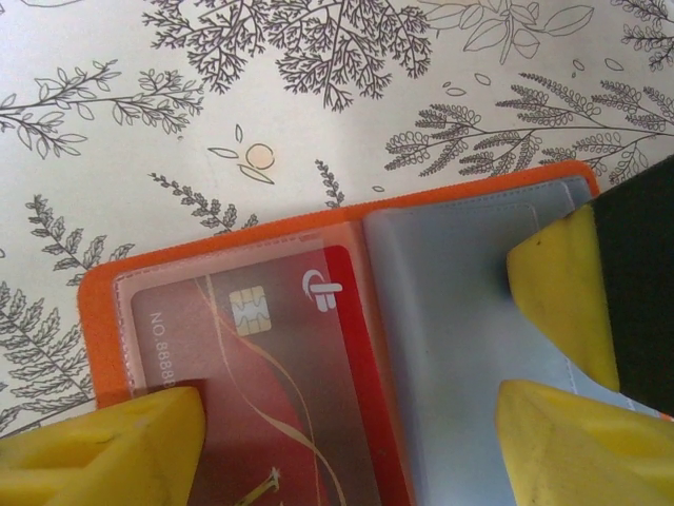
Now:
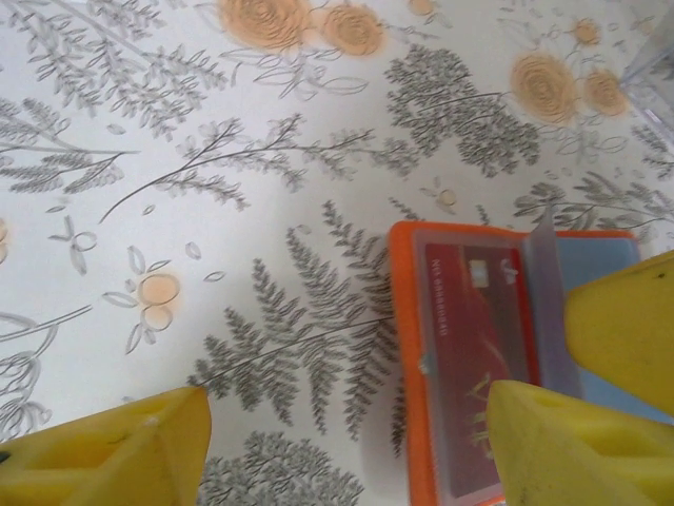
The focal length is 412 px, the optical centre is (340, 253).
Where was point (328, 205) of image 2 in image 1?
[35, 203]
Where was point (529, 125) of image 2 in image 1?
[410, 10]
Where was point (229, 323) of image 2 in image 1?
out of view
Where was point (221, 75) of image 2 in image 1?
out of view
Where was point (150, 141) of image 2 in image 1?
out of view
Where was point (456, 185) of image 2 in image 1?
[275, 132]
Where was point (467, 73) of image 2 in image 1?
out of view
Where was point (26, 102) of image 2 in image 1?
out of view
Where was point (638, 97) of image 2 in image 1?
out of view
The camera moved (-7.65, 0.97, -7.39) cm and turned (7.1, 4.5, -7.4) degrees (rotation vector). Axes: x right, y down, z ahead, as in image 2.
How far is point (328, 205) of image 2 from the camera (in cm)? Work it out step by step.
Match in image 1: (35, 203)
Lens distortion: small
Without the rotation = (35, 203) rotated by (-7.1, -4.5, 7.4) degrees = (-7, 210)
Parallax in x = -7 - 328 = -335 px
Pixels from centre = -7 - 340 = -347 px
Depth = (focal length × move right - pixels from centre × move ahead) / parallax = (412 × (-7.65) - (-347) × (-7.39)) / (-335) = (-3151.8 - 2564.33) / (-335) = -5716.13 / (-335) = 17.1 cm
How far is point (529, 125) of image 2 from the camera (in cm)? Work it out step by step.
Match in image 1: (410, 10)
Lens distortion: small
Without the rotation = (410, 10) rotated by (-7.1, -4.5, 7.4) degrees = (399, 85)
Parallax in x = 399 - 529 = -130 px
Pixels from centre = 399 - 340 = 59 px
Depth = (focal length × move right - pixels from centre × move ahead) / parallax = (412 × (-7.65) - 59 × (-7.39)) / (-130) = (-3151.8 - (-436.01)) / (-130) = -2715.79 / (-130) = 20.9 cm
